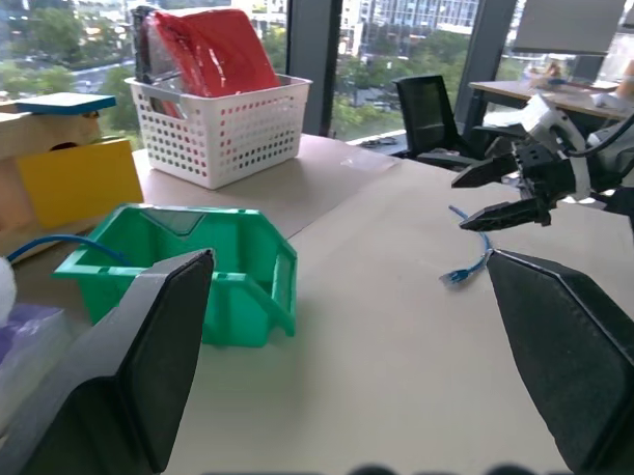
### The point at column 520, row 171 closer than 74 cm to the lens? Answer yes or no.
Yes

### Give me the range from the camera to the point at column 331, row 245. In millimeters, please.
487 mm

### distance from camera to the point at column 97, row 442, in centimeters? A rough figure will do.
6 cm

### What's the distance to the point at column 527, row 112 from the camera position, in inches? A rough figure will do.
17 in

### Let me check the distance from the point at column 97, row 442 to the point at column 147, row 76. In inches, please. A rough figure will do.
24 in

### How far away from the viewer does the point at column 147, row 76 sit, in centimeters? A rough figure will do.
58 cm

